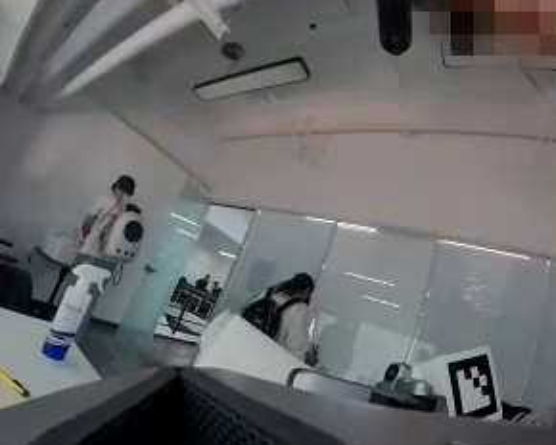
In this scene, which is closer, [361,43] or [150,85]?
[361,43]

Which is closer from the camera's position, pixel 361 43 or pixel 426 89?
pixel 361 43

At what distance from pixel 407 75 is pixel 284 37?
1178mm

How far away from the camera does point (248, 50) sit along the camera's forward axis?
2710 mm

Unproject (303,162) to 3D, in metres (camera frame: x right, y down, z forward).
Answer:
(0.354, -0.789, 3.882)

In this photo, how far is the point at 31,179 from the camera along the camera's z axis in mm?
2137

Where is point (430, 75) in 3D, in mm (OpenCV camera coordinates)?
(1447, -1295, 2521)

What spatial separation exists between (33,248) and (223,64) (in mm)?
2781

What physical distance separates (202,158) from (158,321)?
250.1 cm

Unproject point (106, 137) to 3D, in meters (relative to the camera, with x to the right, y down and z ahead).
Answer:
(-1.906, -1.017, 2.827)

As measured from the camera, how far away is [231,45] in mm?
2212

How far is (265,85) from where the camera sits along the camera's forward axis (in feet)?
7.828

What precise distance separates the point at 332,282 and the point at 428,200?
1302mm

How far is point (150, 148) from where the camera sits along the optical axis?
3361 mm

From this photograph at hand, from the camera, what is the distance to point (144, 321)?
138.00 inches

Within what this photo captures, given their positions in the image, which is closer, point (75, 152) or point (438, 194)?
point (75, 152)

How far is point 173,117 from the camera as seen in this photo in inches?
143.23

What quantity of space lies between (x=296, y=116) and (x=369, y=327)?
8.331ft

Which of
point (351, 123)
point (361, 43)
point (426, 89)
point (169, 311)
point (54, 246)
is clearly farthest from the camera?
point (169, 311)

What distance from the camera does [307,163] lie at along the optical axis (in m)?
3.850

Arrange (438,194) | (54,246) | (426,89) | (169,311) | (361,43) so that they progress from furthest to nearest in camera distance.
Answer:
(169,311)
(438,194)
(426,89)
(361,43)
(54,246)

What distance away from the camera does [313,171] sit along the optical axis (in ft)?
12.389

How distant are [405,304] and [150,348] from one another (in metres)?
3.097
